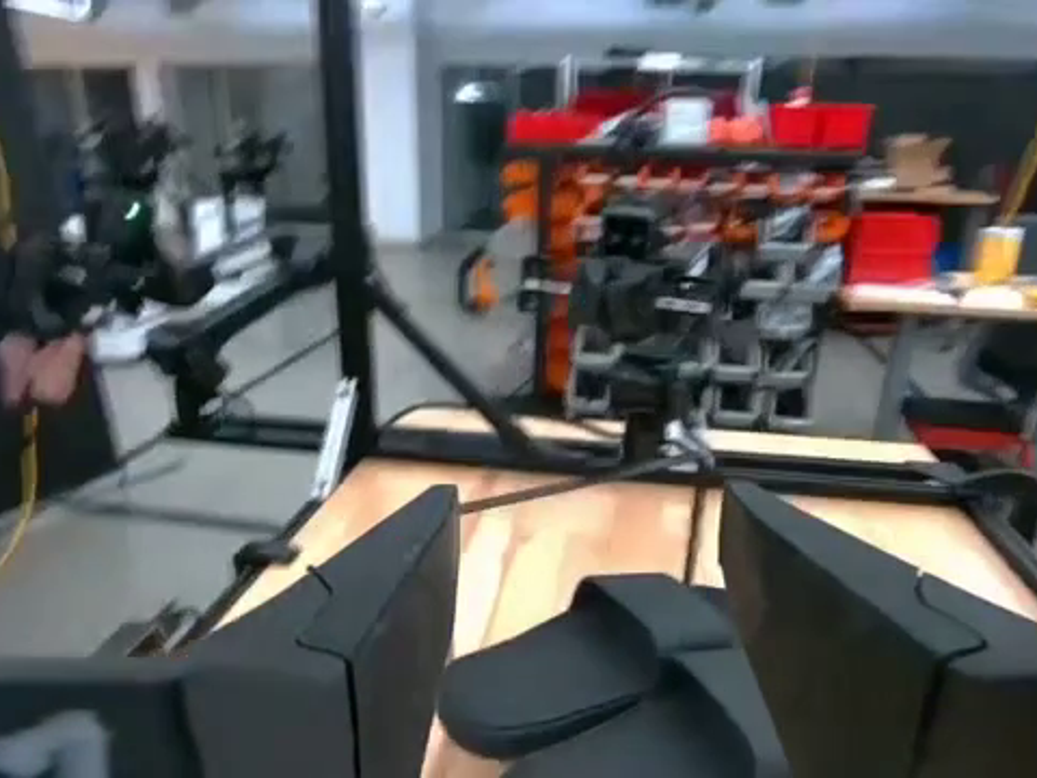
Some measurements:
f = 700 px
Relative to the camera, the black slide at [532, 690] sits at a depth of 42.3 centimeters.
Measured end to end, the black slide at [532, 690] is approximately 18.6 centimeters.
